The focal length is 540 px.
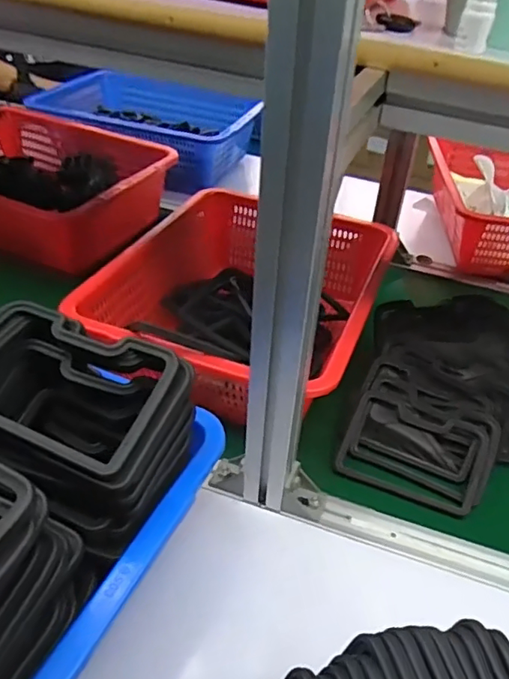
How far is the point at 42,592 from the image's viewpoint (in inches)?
11.78

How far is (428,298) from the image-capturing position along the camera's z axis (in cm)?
104.2

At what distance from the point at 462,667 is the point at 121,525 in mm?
233

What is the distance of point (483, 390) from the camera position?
57.8cm

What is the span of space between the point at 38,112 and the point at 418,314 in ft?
2.617

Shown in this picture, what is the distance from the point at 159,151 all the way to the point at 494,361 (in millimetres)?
645

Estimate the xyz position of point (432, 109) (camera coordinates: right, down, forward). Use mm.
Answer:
(139, -176, 436)

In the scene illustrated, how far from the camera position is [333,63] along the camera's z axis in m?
0.291

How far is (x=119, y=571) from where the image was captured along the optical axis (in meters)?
0.346

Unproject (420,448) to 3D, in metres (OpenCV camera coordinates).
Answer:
(0.182, 0.120, 0.575)

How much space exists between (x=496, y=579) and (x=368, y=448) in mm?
181

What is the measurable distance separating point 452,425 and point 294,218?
0.343 meters

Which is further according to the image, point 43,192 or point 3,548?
point 43,192

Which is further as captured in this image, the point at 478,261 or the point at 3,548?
the point at 478,261

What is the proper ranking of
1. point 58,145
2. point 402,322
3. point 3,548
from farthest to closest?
point 58,145
point 402,322
point 3,548

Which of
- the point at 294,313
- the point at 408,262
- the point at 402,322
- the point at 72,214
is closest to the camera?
the point at 294,313

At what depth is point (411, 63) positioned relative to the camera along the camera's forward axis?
40.4cm

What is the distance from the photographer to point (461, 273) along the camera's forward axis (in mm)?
898

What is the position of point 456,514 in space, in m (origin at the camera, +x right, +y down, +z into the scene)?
(0.206, 0.178, 0.523)

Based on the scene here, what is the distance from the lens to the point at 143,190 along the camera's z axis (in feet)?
2.939

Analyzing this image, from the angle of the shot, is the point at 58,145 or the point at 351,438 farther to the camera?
the point at 58,145

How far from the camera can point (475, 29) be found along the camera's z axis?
15.38 inches

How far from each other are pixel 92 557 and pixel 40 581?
7.8cm
